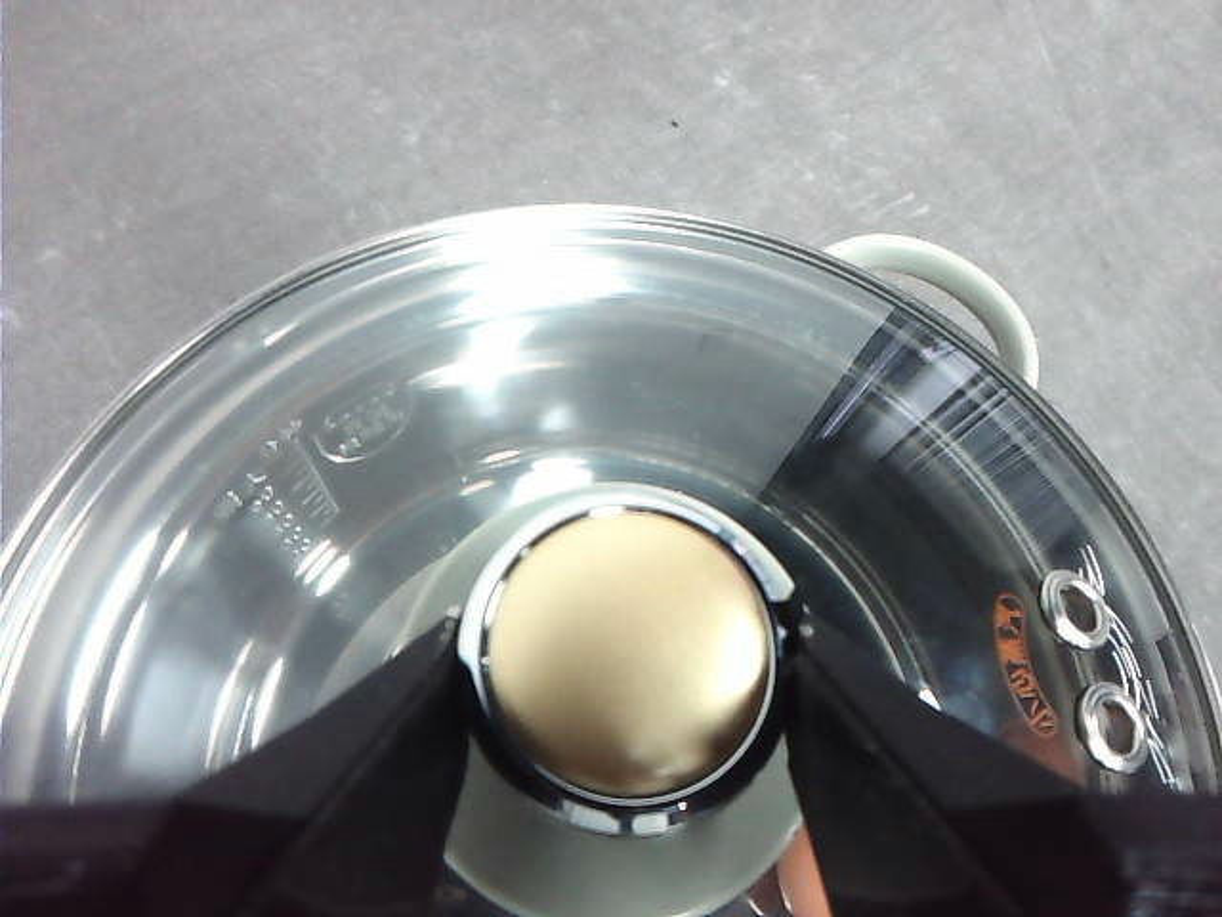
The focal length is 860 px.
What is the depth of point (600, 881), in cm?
11.3
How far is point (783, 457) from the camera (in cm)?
22.1
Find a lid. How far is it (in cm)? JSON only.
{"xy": [270, 516], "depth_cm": 19.7}
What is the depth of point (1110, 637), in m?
0.189
